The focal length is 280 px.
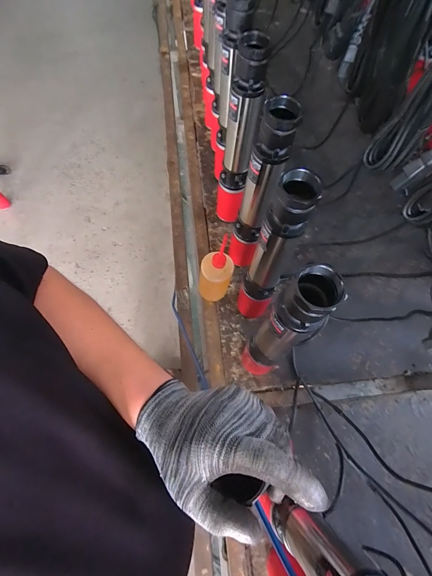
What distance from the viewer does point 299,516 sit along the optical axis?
0.418 meters

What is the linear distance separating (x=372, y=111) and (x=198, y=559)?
2.967 ft

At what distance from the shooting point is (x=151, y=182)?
5.938 ft

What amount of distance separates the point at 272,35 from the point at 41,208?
4.956ft

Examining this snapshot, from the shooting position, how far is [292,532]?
1.345 feet

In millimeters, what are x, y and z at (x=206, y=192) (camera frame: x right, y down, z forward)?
(-29, -299, 881)

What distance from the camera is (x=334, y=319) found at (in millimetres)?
738

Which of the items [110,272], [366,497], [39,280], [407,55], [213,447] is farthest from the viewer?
[110,272]

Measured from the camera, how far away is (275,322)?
14.50 inches

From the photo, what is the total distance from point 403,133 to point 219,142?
480 mm

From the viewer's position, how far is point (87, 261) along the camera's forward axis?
1.610 m

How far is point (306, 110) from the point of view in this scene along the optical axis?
952mm

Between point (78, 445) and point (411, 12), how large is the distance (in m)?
0.639

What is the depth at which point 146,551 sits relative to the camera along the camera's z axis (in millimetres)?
257

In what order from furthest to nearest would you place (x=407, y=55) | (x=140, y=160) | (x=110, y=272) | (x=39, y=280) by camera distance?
(x=140, y=160) → (x=110, y=272) → (x=407, y=55) → (x=39, y=280)

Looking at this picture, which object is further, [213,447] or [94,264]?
[94,264]

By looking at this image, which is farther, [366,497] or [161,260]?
[161,260]

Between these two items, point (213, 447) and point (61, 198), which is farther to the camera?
point (61, 198)

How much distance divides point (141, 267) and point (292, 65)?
115.5 cm

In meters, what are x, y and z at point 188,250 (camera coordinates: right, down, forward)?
(-0.166, -0.230, 1.709)

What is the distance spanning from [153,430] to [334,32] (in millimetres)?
522

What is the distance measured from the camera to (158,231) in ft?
5.595

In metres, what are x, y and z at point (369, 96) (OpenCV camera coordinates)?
(0.273, -0.340, 0.501)
